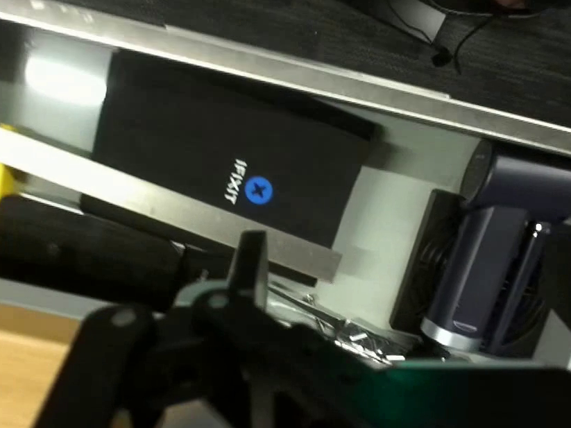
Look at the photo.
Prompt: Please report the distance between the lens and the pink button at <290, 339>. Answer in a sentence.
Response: I can't find the pink button in this picture.

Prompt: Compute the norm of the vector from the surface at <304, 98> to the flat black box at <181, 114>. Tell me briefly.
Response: roughly 3.9in

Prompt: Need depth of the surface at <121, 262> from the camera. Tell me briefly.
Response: 17.2in or so.

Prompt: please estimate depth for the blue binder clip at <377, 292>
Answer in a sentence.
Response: I can't see the blue binder clip here.

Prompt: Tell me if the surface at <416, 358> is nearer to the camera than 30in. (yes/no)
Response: Yes

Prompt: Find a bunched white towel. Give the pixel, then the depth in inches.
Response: I can't answer that: there isn't a bunched white towel in the photo.

